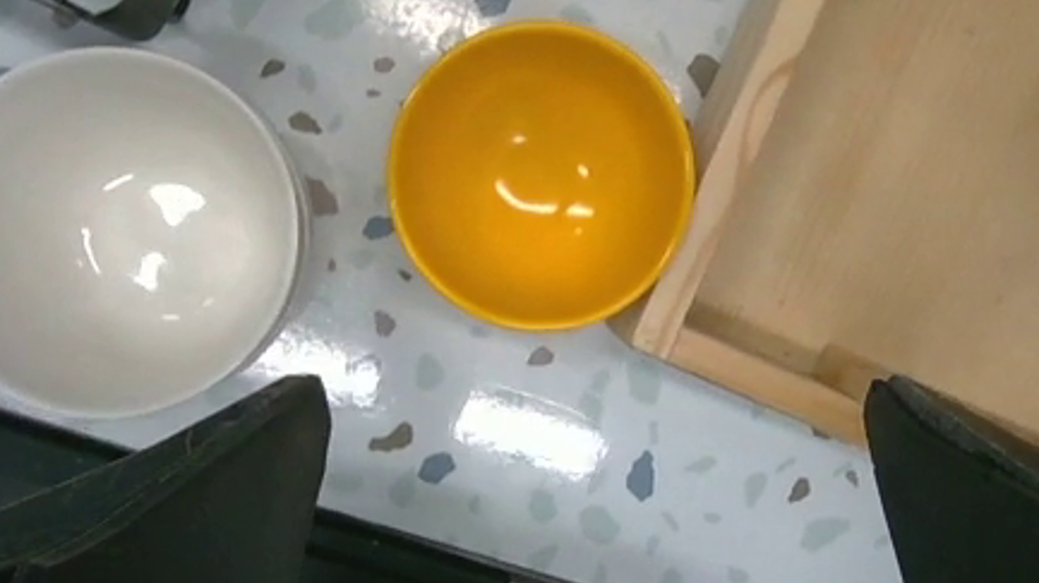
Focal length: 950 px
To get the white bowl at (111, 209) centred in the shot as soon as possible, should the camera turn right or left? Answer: Left
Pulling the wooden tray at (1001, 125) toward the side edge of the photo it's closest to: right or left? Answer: Right
